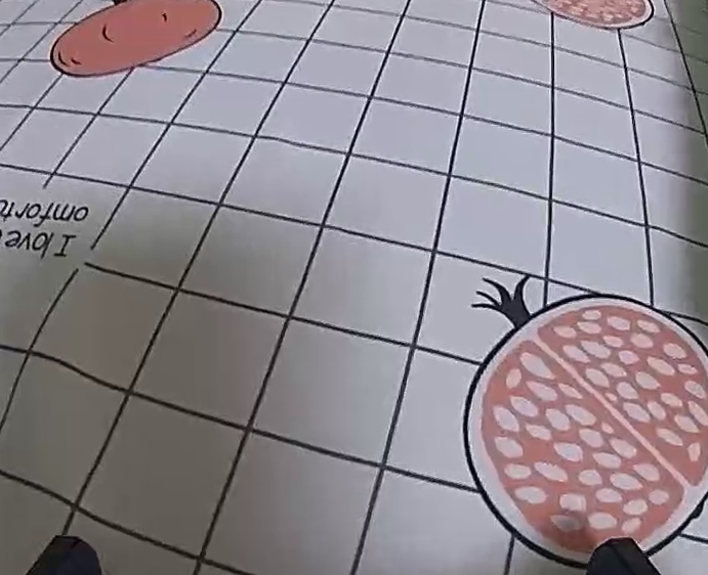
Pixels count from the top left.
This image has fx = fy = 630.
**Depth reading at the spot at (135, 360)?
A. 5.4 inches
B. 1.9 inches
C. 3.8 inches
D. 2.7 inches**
A

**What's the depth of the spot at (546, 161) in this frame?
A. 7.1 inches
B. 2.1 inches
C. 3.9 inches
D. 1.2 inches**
A

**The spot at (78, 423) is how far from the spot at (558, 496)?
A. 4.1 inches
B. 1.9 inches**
A

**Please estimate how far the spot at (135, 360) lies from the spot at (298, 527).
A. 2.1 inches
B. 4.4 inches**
A

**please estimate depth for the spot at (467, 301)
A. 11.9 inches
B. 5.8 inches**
B

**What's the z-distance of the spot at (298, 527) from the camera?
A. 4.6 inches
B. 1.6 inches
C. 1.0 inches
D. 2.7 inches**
A

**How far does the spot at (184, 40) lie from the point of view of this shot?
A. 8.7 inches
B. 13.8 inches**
A

